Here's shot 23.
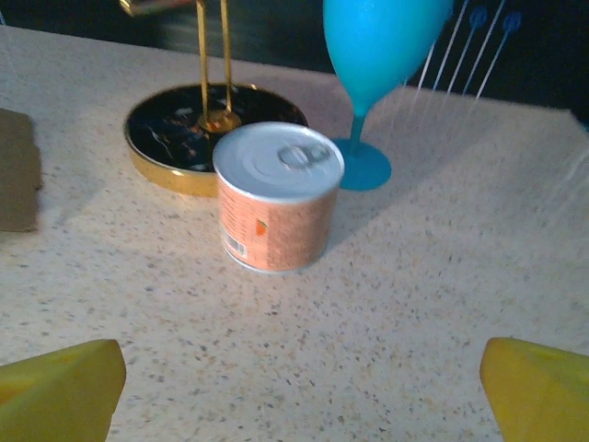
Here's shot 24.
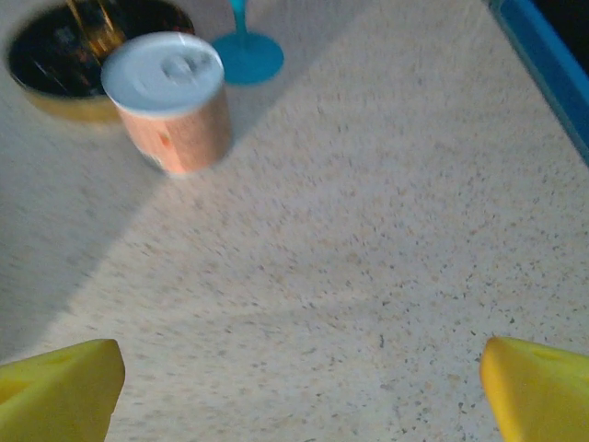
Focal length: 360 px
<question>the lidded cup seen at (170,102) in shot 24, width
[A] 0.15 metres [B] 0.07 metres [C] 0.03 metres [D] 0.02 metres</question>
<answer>B</answer>
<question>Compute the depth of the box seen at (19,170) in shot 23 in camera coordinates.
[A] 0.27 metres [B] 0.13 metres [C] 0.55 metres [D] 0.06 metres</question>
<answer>A</answer>
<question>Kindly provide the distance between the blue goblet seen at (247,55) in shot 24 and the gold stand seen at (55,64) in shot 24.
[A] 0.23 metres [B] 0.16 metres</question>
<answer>B</answer>
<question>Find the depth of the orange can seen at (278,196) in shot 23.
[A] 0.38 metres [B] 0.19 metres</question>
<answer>B</answer>
